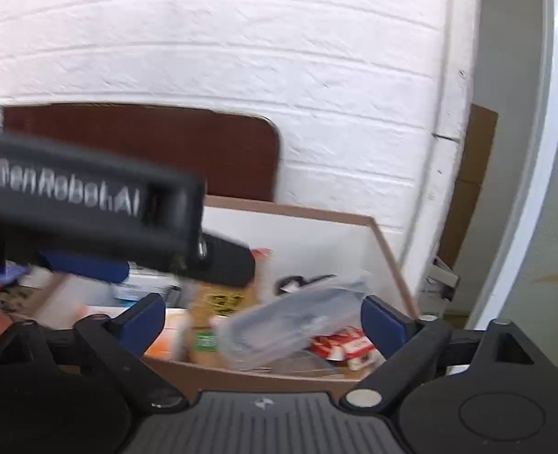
Looking through the camera, the spot at (553, 277) is about 0.463 m away.
The distance of the red-white packet near (349, 342) from the spot at (320, 220) is about 0.167 m.
A straight line from the spot at (285, 260) to the spot at (263, 313) would be 0.179 m long.
